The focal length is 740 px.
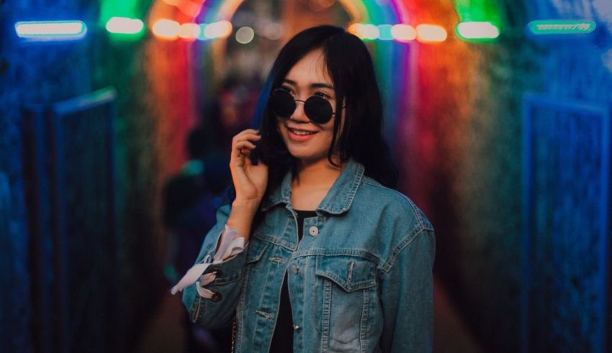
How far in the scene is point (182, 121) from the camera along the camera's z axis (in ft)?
31.3

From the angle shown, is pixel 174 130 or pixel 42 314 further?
pixel 174 130

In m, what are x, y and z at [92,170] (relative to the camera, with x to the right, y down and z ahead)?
(-1.25, -0.04, 4.33)

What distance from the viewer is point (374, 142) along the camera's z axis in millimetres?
2365

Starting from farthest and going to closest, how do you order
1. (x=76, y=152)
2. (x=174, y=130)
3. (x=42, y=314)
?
1. (x=174, y=130)
2. (x=76, y=152)
3. (x=42, y=314)

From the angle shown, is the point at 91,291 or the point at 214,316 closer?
the point at 214,316

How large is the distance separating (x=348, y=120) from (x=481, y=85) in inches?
135

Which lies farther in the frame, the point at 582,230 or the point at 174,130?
the point at 174,130

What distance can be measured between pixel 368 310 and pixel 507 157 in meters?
3.06

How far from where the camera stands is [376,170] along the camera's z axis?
242cm

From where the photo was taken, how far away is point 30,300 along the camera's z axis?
10.3 feet

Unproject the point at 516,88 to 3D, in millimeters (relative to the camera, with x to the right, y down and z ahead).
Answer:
(1321, -556, 4641)

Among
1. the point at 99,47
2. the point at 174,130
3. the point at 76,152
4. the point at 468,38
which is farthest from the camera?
the point at 174,130

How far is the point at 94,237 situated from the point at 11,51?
1668 millimetres

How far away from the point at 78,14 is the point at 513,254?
123 inches

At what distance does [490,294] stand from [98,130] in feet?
10.1

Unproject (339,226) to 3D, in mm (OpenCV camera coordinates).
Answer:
(102, 151, 2250)

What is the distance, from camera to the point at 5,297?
2824 mm

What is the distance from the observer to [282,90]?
2277mm

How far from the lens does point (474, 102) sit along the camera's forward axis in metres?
5.64

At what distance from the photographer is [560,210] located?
12.6 feet

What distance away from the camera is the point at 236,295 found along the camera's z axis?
2279 millimetres

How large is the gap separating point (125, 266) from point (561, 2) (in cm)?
367
